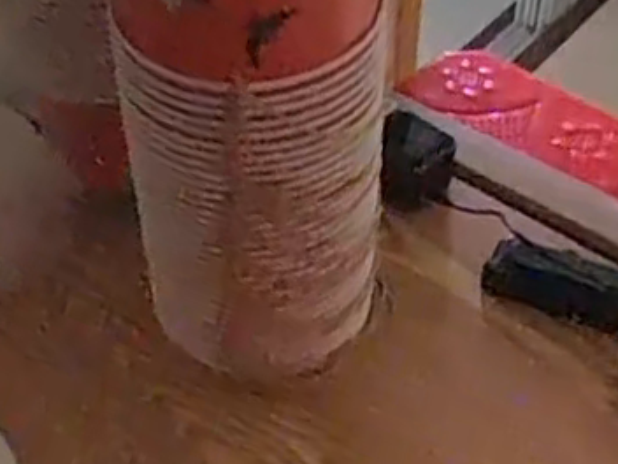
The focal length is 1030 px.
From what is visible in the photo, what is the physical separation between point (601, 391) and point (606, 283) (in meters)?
0.087

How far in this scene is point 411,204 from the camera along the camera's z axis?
31.32 inches

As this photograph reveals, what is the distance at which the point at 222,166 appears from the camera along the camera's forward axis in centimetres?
58.9

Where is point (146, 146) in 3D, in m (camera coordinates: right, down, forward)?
(-0.096, -0.051, 0.606)

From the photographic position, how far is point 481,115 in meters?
1.173

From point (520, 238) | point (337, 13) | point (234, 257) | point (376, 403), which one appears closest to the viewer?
point (337, 13)

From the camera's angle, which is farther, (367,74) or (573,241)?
(573,241)

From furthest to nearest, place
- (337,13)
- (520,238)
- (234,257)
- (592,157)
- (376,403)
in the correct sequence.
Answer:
(592,157) → (520,238) → (376,403) → (234,257) → (337,13)

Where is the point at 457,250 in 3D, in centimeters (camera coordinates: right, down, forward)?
(11.1, 1.4, 78.7)

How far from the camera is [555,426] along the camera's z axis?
2.322 ft

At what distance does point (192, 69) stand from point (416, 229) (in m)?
0.295

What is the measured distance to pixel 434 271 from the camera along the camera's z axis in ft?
2.553

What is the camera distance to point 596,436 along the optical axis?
0.703m

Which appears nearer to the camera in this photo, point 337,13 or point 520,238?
point 337,13

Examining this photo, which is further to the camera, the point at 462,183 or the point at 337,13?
the point at 462,183

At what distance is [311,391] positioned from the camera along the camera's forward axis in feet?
2.352

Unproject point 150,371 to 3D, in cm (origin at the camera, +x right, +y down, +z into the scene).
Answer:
(-11.5, 10.1, 73.9)

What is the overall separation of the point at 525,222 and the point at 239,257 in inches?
10.79

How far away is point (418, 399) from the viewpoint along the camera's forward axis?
72.0cm

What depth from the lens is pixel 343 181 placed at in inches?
24.44

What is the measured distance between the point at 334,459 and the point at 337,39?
0.286 meters

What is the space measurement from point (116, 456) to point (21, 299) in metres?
0.156

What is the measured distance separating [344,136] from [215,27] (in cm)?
11.2
